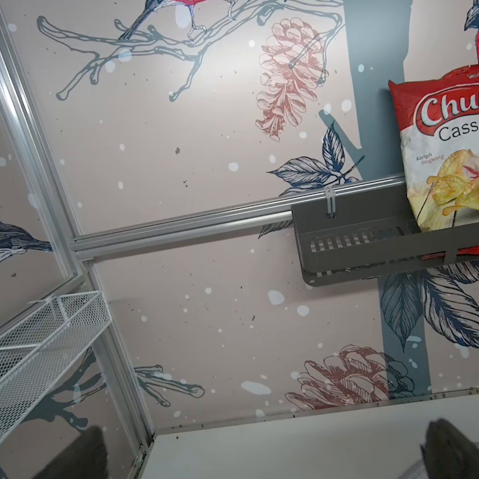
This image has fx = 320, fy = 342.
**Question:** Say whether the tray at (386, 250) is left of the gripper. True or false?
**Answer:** false

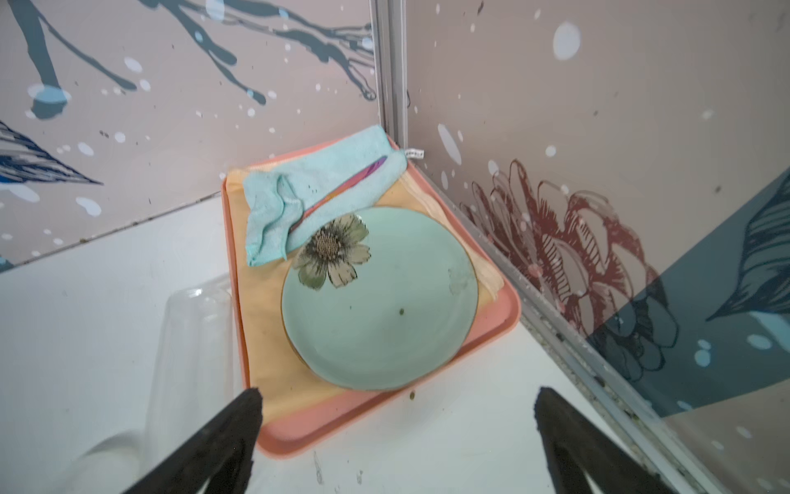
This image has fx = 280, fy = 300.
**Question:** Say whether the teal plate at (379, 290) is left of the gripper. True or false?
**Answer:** true

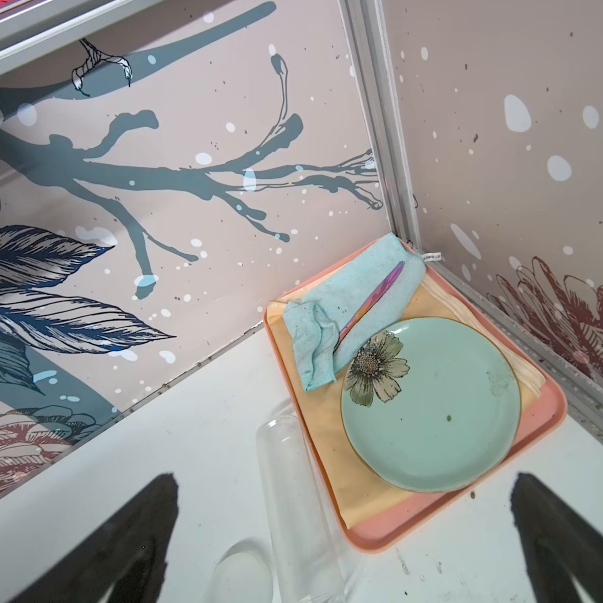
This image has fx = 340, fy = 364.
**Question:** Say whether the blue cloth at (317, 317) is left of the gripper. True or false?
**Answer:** true

